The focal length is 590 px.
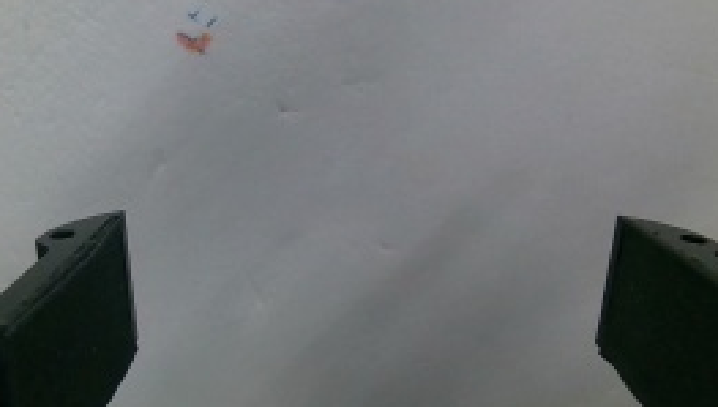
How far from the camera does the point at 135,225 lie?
0.16 m

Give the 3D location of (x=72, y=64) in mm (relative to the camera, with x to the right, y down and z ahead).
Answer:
(-78, -38, 156)

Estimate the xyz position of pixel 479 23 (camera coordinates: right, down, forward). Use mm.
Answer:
(29, -44, 150)

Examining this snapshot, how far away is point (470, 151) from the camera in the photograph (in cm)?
15.3

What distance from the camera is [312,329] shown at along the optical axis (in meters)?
0.16

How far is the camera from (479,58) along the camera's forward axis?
0.15 meters

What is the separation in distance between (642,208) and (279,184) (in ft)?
0.30

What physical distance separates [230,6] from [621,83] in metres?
0.10

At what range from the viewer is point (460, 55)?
15.1cm

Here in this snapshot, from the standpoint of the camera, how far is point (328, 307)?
0.523 feet

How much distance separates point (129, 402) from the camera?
0.548ft

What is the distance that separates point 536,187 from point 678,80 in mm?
41

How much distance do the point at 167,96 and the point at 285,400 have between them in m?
0.09

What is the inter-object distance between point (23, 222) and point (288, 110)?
83 mm

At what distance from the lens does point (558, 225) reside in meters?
0.15

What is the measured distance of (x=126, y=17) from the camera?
15.4 centimetres

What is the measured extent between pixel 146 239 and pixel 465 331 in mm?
90

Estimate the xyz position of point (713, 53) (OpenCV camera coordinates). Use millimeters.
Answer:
(83, -35, 147)
